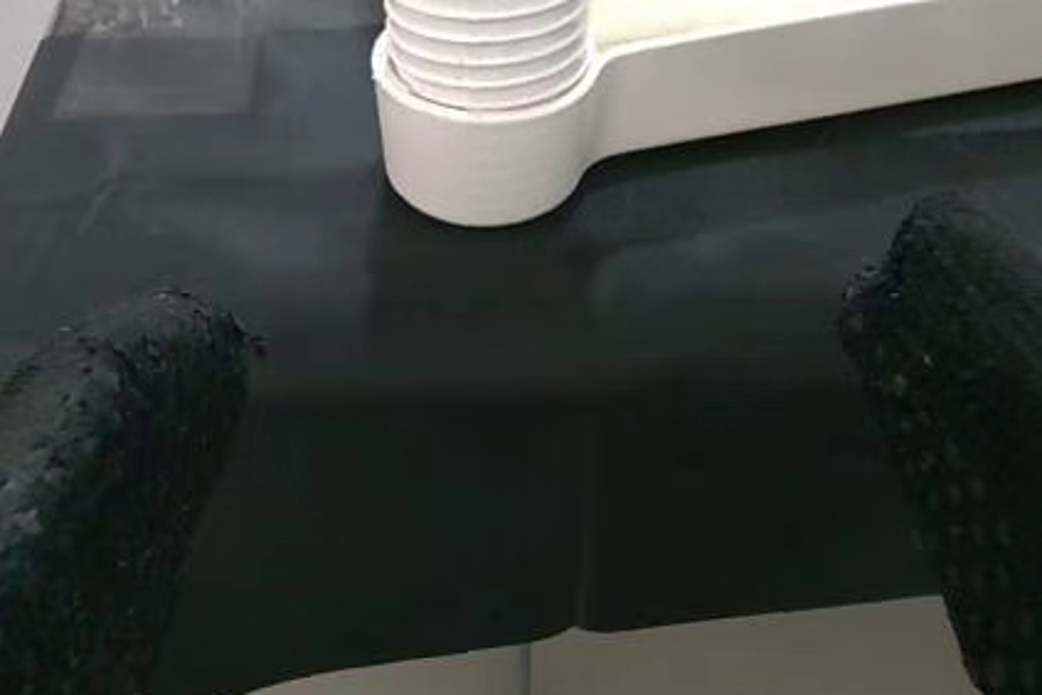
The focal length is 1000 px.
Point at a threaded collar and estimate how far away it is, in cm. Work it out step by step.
Location: (486, 40)
Opposite edges: (386, 35), (586, 30)
Size in the image = sqrt((586 - 386)^2 + (35 - 30)^2) = 200 px
Physical size ≈ 4.5 cm
Distance from the camera = focal length * physical size / size in the image = 1000 * 4.5 / 200 = 22.5 cm
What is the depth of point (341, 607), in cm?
24.9
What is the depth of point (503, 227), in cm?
25.5
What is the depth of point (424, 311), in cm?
23.4
